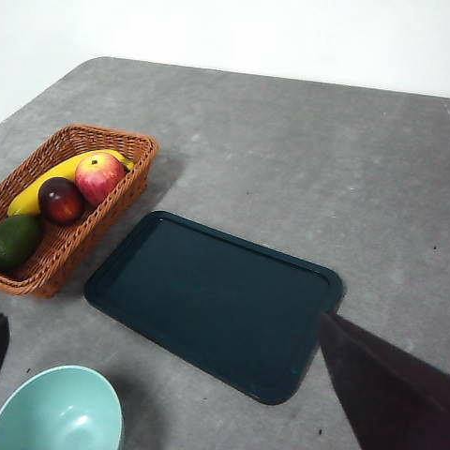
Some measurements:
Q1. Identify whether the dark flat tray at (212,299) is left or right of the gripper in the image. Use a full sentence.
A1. To bring the tool in line with the dark flat tray at (212,299), nudge it right.

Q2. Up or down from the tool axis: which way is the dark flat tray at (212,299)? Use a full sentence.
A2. To aim directly at the dark flat tray at (212,299), the end effector must shift, in its own frame, down.

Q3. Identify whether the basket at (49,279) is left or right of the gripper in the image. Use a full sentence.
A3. To bring the tool in line with the basket at (49,279), nudge it left.

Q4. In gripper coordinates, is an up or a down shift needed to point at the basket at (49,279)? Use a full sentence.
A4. In the end effector's frame, pointing straight at the basket at (49,279) requires the gripper to move down.

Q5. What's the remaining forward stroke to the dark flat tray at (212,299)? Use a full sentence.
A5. In the gripper's forward direction, the gap from the tips to the dark flat tray at (212,299) measures 31.1 cm.

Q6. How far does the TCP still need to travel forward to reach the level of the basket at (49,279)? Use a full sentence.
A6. Projected onto the approach axis, the distance from the fingertips to the basket at (49,279) comes to 33.1 cm.

